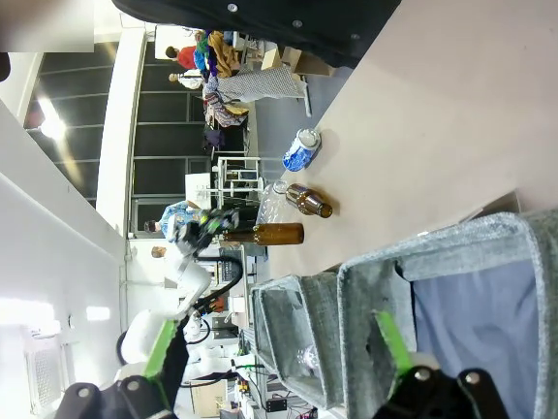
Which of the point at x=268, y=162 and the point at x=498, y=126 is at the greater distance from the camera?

the point at x=268, y=162

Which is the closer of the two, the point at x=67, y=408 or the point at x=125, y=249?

the point at x=67, y=408

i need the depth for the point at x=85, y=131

5.377 meters

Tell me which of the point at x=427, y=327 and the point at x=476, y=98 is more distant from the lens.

the point at x=427, y=327

